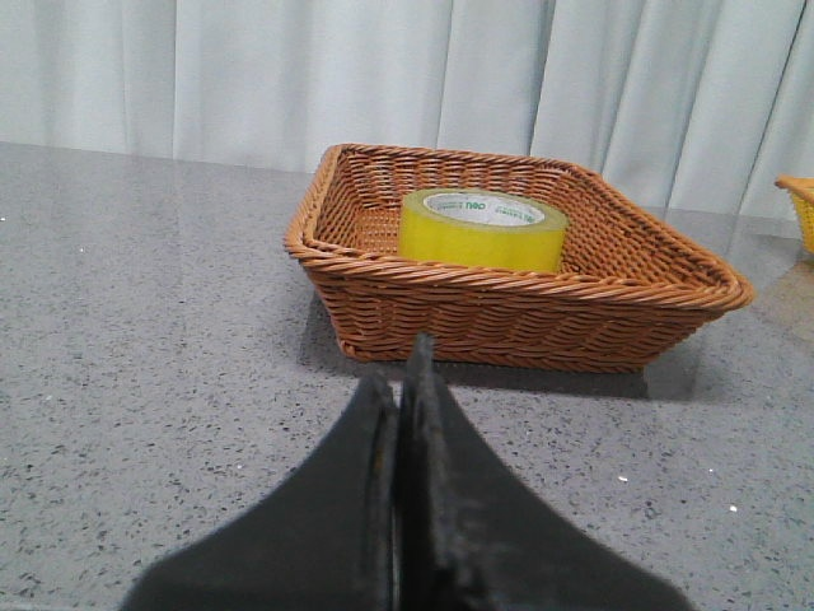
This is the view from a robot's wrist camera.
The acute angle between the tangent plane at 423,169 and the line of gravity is 12 deg.
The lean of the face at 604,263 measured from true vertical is 26 deg.
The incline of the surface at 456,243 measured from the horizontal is 89 deg.
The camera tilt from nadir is 67 deg.
